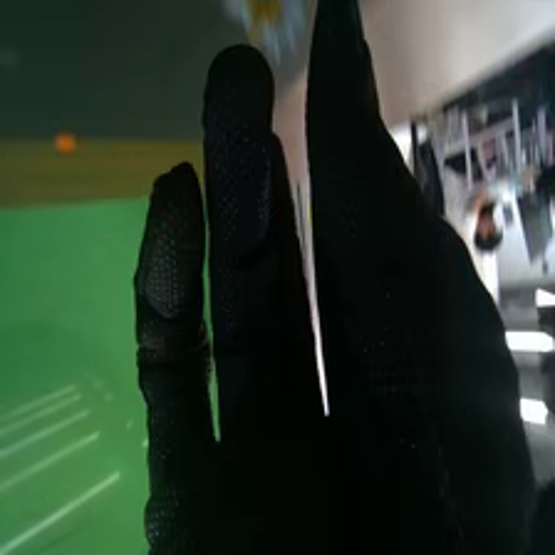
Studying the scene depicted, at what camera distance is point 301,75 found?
0.722ft

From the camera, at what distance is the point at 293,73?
219 millimetres

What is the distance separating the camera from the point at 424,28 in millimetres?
213

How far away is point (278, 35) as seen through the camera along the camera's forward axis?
0.602ft

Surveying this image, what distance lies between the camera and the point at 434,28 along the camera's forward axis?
0.709 ft
